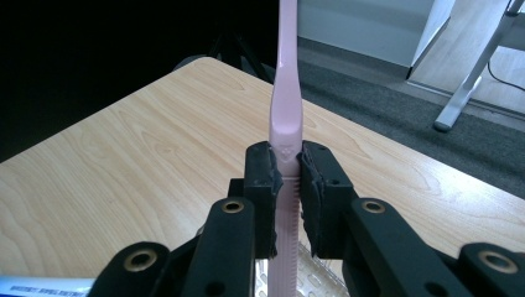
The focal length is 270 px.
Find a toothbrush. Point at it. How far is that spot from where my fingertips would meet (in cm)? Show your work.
Where the fingertips would meet: at (283, 163), depth ≈ 11.2 cm
Toothbrush: at (286, 99), depth ≈ 10.1 cm
Forward = object depth − fingertip depth = 10.1 − 11.2 = -1.1 cm
Right of the fingertips ≈ 0.0 cm
Down from the fingertips ≈ -2.5 cm
Straight-line distance = √(forward² + right² + down²) = √((-1.1)² + 0.0² + (-2.5)²) = 2.7 cm
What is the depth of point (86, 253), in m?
0.273
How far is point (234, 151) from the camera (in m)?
0.355
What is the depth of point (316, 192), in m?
0.080
